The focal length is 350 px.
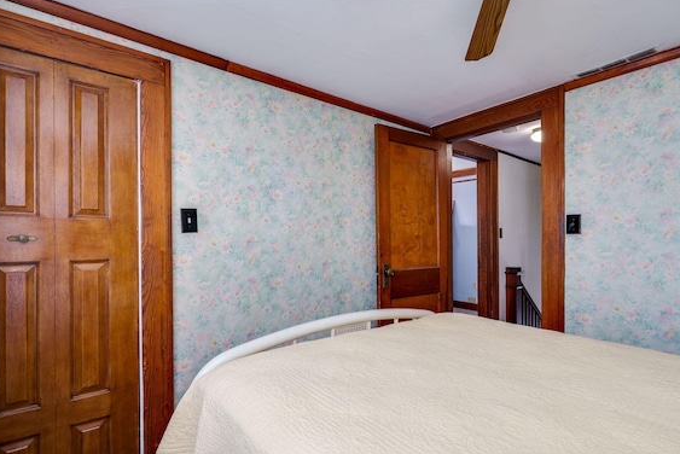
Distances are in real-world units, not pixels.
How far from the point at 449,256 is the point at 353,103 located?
1560 millimetres

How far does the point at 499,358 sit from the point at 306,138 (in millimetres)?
1729

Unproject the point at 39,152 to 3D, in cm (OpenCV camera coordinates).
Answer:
(-126, -31, 146)

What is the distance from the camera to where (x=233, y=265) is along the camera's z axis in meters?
1.99

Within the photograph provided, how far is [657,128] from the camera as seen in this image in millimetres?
1981

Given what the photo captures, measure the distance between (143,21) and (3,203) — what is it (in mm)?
989

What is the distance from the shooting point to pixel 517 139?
372 centimetres

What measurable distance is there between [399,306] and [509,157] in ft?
8.73

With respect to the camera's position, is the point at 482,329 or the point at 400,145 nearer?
the point at 482,329

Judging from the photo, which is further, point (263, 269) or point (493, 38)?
point (263, 269)

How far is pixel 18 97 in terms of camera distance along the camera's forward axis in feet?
4.66

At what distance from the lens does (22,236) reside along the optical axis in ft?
4.64

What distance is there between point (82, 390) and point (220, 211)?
1.03 meters

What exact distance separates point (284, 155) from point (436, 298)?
1.76 meters

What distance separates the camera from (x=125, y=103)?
1.68 meters

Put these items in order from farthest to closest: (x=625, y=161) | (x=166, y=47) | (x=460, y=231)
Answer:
(x=460, y=231), (x=625, y=161), (x=166, y=47)

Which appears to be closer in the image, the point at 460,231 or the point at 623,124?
the point at 623,124

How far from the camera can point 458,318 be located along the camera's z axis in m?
1.76

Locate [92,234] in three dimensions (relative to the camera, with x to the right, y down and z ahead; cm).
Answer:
(-112, 4, 157)

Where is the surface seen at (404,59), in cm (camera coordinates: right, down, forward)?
(35, -93, 199)

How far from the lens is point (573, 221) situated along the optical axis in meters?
2.27

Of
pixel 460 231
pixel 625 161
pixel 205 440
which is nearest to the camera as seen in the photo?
pixel 205 440

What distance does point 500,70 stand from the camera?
7.02ft
